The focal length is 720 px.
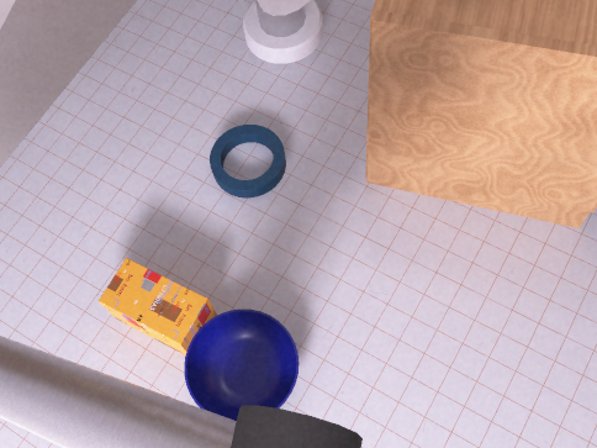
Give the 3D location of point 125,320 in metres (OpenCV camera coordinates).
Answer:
(-0.225, 0.124, 0.917)

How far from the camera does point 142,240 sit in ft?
3.274

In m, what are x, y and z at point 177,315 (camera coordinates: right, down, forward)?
(-0.149, 0.112, 0.870)

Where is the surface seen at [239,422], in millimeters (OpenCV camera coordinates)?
(-33, 112, 402)

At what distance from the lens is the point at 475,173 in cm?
90.8

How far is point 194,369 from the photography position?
2.912 feet

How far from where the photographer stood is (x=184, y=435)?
0.420 m

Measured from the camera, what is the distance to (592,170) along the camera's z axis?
83.2cm

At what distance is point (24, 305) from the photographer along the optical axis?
0.969 m

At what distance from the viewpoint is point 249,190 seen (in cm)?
99.4

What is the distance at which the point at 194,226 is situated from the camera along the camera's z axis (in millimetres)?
1001

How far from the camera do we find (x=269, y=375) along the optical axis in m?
0.902
